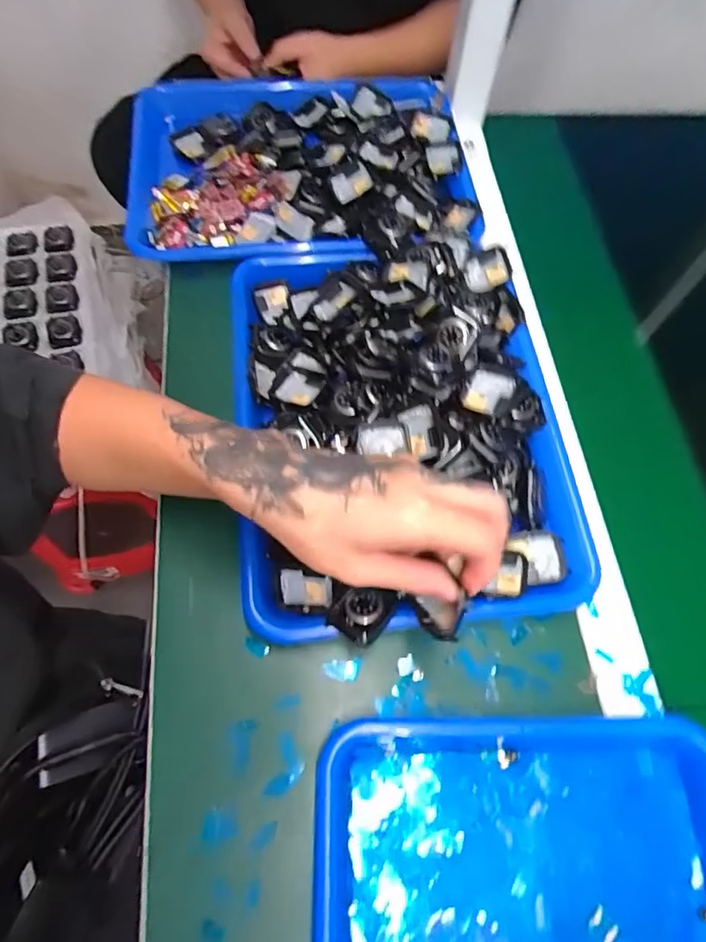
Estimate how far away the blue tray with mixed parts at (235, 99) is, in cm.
54.9
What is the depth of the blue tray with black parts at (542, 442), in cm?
42.9
